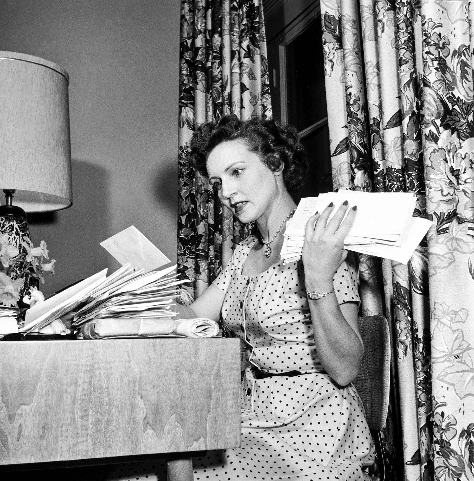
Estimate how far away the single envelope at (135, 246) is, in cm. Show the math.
Endpoints: (100, 243), (170, 261)
True size ≈ 18.1 cm
Size in pixels = √((170 - 100)² + (261 - 243)²) = 72 px
Focal length ≈ 540 px
Distance from the camera = focal length × true size / size in pixels = 540 × 18.1 / 72 = 135.8 cm
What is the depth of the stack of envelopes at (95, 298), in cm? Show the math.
Endpoints: (19, 331), (173, 311)
True size ≈ 23.3 cm
Size in pixels = √((173 - 19)² + (331 - 311)²) = 155 px
Distance from the camera = focal length × true size / size in pixels = 540 × 23.3 / 155 = 81.2 cm
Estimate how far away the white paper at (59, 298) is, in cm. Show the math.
Endpoints: (19, 329), (107, 270)
True size ≈ 15.6 cm
Size in pixels = √((107 - 19)² + (329 - 270)²) = 106 px
Distance from the camera = focal length × true size / size in pixels = 540 × 15.6 / 106 = 79.5 cm
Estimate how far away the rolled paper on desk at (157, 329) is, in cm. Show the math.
Endpoints: (80, 329), (218, 327)
True size ≈ 19.1 cm
Size in pixels = √((218 - 80)² + (329 - 327)²) = 138 px
Distance from the camera = focal length × true size / size in pixels = 540 × 19.1 / 138 = 74.7 cm
